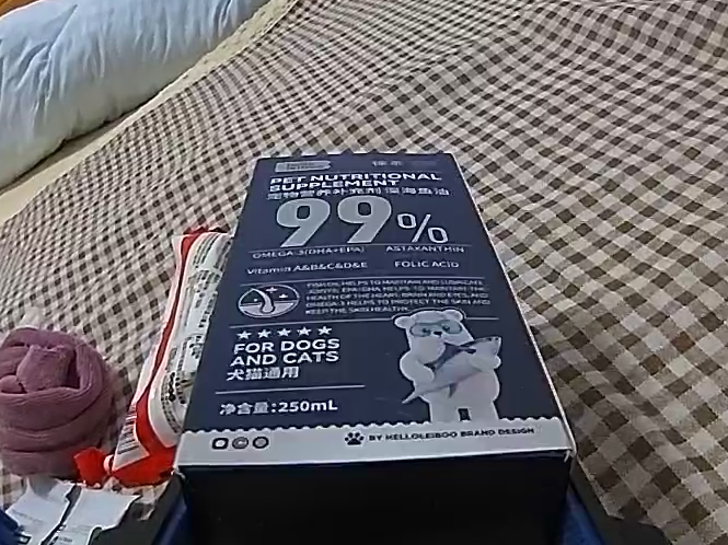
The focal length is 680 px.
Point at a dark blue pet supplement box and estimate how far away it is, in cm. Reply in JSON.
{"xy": [374, 448], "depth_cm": 10.5}
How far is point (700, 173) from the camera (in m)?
0.263
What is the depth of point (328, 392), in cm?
11.7
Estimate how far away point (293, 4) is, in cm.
77.9
